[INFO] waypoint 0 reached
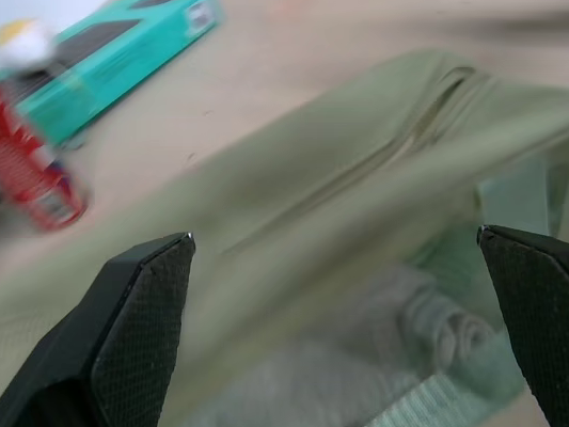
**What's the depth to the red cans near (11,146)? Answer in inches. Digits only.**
12.6

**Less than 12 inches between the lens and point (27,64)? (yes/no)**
No

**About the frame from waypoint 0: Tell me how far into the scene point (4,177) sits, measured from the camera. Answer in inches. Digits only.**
12.9

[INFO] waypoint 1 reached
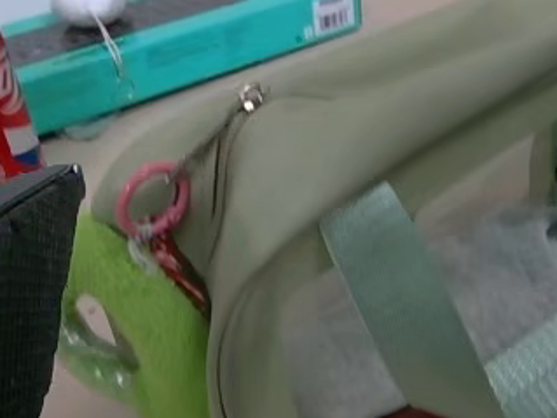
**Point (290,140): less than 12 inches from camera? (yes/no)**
Yes

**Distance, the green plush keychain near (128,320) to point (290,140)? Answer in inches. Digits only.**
2.5

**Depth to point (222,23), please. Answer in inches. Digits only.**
21.3

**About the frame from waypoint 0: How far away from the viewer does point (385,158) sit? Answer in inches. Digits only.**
9.0

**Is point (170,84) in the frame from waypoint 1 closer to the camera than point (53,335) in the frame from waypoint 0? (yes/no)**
No

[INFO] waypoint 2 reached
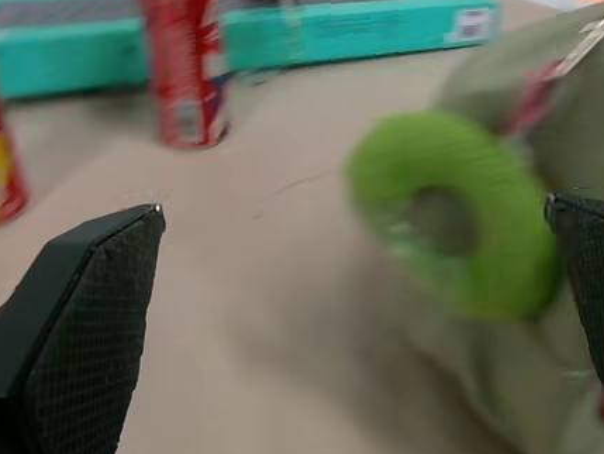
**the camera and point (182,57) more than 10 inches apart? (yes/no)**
Yes

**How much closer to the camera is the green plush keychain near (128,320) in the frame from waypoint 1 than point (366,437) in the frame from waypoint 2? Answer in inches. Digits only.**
1.6

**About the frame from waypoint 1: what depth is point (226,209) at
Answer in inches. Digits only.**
6.8

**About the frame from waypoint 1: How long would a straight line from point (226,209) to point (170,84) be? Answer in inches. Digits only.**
15.1

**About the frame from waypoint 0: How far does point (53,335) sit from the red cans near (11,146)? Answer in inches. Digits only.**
12.5

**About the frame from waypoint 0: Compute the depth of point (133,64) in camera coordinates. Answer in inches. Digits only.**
19.5

